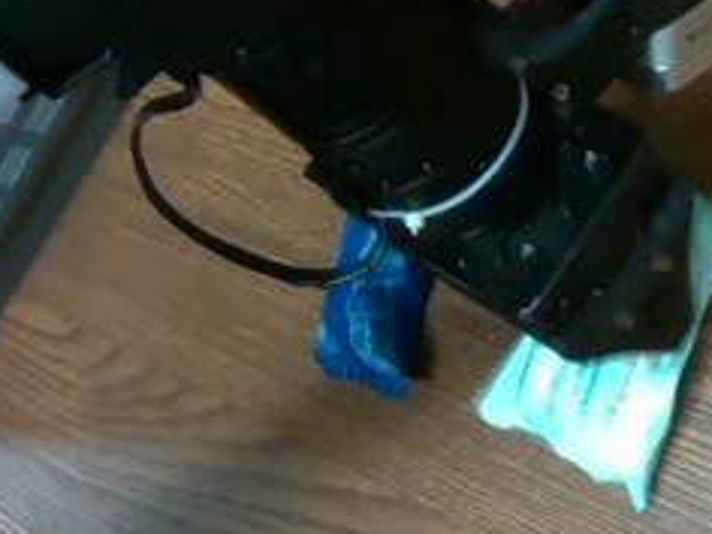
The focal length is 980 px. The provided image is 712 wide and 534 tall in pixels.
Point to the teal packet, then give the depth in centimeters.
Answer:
(610,390), 37.7 centimeters

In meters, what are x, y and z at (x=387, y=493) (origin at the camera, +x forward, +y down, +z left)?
(0.465, 0.106, -0.016)

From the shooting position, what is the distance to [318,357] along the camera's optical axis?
0.478 metres

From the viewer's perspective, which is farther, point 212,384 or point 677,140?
point 212,384

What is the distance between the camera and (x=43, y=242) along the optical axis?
65.6 centimetres

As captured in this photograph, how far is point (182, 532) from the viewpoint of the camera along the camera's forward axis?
543 mm

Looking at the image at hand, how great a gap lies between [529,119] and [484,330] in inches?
7.32

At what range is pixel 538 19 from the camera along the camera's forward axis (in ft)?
0.932

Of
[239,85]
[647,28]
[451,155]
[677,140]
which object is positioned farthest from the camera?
[677,140]

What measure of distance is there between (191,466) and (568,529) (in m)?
0.225

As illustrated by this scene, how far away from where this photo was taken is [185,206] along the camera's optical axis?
22.90 inches

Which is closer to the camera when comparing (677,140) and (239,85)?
(239,85)

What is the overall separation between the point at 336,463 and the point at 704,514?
187 mm

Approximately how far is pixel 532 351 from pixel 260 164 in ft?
0.685

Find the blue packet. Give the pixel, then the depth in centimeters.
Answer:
[369, 315], 44.6 centimeters

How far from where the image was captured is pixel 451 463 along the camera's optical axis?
0.445 metres

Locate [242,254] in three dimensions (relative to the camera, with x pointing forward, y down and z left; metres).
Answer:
(0.522, -0.006, 0.055)

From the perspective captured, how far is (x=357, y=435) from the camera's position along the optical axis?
0.481m

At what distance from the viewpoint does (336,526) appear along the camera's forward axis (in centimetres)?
48.1
